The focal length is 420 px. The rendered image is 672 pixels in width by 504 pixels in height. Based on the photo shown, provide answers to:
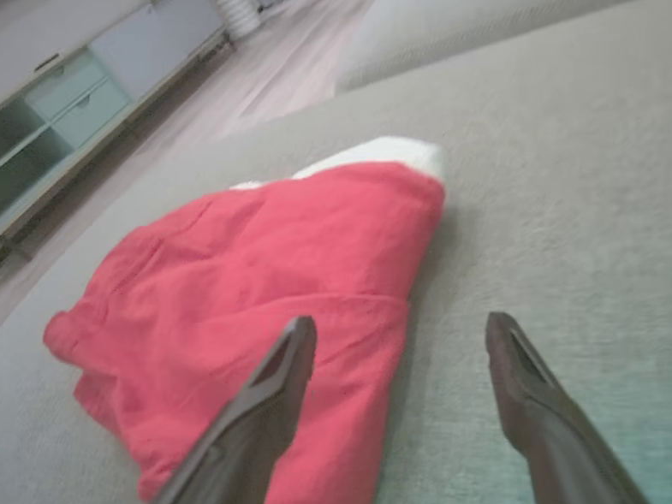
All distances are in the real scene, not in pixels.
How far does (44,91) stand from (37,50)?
0.42 metres

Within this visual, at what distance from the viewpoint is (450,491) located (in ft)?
0.39

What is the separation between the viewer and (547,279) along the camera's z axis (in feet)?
0.48

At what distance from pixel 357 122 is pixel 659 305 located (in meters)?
0.25

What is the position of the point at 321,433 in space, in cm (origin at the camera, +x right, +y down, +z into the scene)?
(-0.5, 5.9, 13.4)

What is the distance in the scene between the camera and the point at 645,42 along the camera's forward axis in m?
0.22

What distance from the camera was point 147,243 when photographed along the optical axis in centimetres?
22.6

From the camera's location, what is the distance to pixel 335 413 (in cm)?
13.7

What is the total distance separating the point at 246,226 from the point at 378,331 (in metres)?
0.10

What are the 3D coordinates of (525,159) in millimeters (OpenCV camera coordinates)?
(90, -45, 197)

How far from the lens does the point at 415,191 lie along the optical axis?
0.563ft

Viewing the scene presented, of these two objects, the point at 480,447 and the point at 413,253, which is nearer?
the point at 480,447

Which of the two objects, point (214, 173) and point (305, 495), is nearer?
point (305, 495)

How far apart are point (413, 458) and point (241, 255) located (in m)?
0.12

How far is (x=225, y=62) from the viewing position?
3.04 meters

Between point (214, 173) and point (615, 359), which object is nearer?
point (615, 359)

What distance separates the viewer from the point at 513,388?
7.9 cm
